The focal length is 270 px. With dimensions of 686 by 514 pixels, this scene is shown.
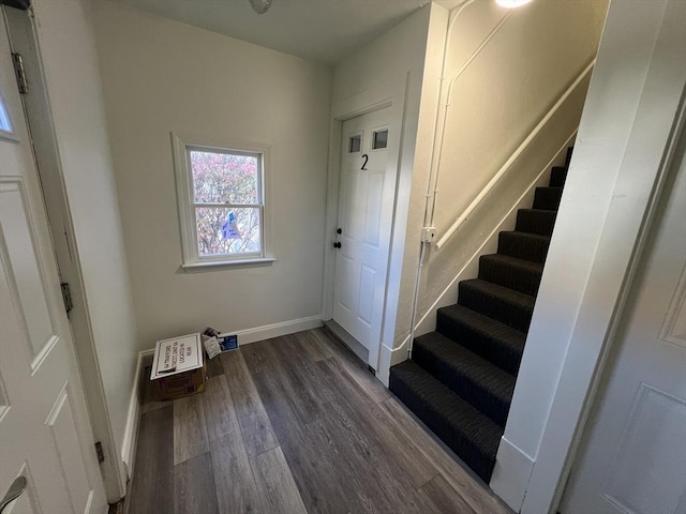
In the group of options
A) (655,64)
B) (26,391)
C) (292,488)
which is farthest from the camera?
(292,488)

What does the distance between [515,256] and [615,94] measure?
1504mm

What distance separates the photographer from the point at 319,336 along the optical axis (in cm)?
280

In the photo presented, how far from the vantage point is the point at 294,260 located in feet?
8.77

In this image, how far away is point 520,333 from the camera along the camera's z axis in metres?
1.82

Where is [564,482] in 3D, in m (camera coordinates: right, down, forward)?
(0.97, 0.99, 1.18)

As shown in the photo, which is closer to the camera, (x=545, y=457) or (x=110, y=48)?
(x=545, y=457)

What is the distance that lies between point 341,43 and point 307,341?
2565 mm

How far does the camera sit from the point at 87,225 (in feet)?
3.72

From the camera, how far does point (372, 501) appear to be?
135cm

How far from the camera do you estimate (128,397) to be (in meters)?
1.60

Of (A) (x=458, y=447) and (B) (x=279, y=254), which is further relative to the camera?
(B) (x=279, y=254)

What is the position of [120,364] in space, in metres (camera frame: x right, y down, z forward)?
(-1.22, 0.59, 1.48)

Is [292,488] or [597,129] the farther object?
[292,488]

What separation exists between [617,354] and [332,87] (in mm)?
2649

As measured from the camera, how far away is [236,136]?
2.16 metres

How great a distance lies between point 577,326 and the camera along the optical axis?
1.08 meters

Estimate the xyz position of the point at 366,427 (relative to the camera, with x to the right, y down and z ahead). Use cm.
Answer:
(15, 111, 176)

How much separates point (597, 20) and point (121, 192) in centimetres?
415

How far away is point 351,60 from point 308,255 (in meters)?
1.73

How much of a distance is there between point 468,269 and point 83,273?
2.38m

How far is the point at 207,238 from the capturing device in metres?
2.29

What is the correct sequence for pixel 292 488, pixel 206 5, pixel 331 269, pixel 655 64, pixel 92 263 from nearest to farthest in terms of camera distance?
1. pixel 655 64
2. pixel 92 263
3. pixel 292 488
4. pixel 206 5
5. pixel 331 269
